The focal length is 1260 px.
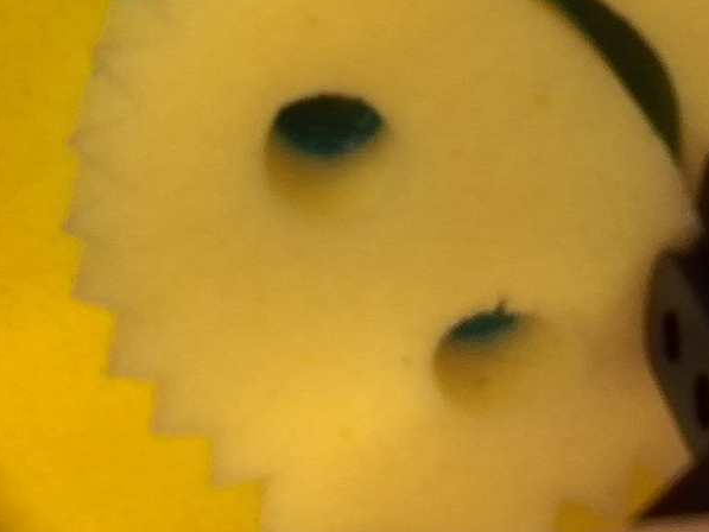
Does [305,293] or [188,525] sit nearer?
[305,293]

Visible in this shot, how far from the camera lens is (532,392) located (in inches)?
6.50

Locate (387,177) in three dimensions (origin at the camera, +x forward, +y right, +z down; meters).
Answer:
(0.151, 0.004, -0.011)

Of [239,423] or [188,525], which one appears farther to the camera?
[188,525]

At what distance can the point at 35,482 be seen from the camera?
219 mm

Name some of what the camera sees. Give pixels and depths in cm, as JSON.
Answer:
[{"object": "sponge", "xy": [507, 223], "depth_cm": 15.2}]

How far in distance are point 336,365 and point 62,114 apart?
0.057 m

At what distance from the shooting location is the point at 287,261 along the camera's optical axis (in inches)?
6.03

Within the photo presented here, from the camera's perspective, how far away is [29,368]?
20.6 cm

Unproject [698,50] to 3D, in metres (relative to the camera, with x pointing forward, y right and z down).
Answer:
(0.144, 0.038, -0.024)

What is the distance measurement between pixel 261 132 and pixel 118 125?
0.054ft

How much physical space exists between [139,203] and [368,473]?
0.048 meters

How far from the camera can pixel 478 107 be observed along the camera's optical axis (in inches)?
5.71

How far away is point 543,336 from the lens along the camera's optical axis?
16.4 centimetres

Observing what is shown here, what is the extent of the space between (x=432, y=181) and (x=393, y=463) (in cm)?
4.1

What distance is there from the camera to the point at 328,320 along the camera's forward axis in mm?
157

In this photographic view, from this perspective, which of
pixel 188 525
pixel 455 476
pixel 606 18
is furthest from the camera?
pixel 188 525

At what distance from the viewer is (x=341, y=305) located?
0.157 m
